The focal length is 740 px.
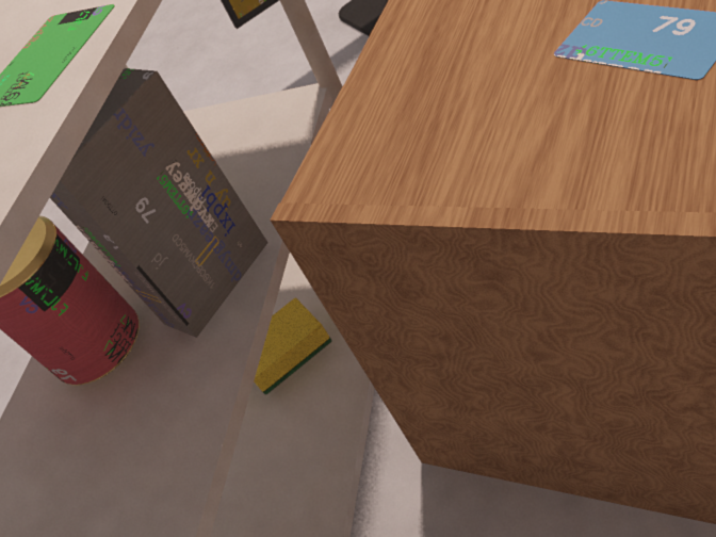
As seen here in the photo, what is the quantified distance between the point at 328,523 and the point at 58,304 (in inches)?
11.73

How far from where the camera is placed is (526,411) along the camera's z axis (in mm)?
504

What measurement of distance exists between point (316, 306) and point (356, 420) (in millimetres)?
153

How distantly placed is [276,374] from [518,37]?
1.345 feet

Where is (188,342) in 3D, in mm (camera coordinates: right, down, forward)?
(-122, 53, 526)

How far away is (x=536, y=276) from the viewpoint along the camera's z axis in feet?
1.251

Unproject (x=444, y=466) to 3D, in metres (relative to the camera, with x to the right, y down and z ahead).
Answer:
(0.074, 0.170, 0.637)

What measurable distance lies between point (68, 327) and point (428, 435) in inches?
11.32

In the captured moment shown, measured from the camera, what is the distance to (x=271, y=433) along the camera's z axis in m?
0.707

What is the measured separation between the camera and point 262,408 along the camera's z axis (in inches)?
28.70

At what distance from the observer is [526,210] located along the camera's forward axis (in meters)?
0.363

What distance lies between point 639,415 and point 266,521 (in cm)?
34.4

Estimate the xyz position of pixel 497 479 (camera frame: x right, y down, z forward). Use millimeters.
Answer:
(115, 176, 617)

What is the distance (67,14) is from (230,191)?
0.501 ft

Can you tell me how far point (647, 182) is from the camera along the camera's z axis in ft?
1.145

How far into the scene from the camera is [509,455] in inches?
22.50

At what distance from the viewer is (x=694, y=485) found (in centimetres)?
50.5

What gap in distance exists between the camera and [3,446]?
1.713 feet
